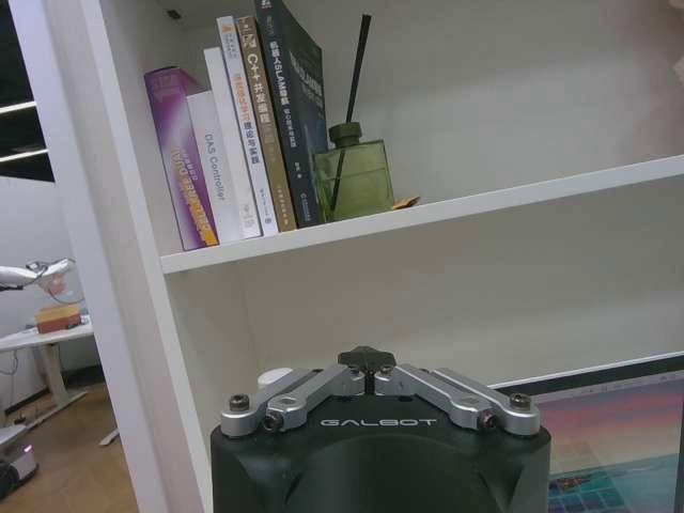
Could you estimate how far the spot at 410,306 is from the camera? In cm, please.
65.6
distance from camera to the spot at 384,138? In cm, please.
63.4
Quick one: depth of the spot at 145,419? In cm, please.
69.3
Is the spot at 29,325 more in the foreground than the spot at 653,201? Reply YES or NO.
NO
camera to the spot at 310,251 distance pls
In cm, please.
65.3
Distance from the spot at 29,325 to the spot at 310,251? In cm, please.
382.0
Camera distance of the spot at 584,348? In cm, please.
65.4
